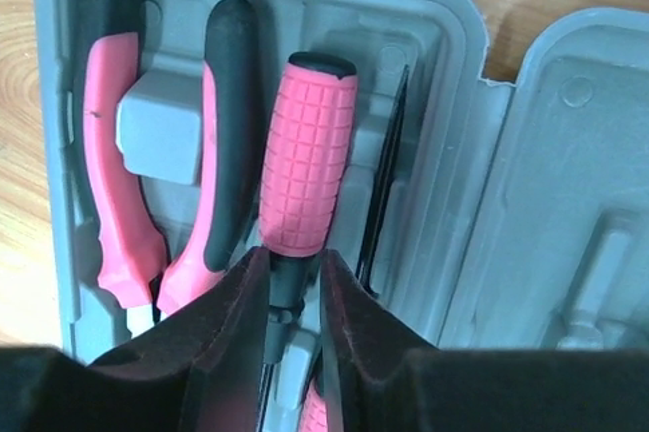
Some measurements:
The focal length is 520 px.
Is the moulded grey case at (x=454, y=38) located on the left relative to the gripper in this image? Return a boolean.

false

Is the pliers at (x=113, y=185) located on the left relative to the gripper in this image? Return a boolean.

true

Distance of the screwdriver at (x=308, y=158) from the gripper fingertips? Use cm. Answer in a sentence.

The distance separating the screwdriver at (x=308, y=158) from the fingertips is 3.2 cm.

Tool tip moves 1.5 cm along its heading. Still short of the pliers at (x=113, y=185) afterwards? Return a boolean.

true

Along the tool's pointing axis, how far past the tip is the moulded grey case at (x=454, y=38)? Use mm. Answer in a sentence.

Only counting the approach direction, the moulded grey case at (x=454, y=38) is forward of the fingertip plane by 22 mm.

